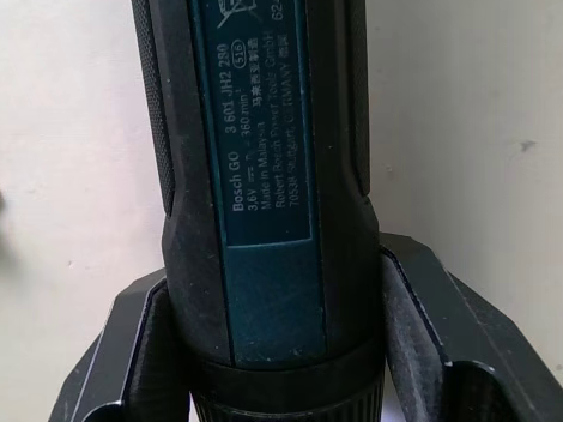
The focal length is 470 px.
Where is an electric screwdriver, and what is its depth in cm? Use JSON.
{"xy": [253, 36], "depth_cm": 6.2}
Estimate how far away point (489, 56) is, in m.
0.092
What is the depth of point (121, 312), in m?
0.076
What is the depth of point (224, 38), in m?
0.062
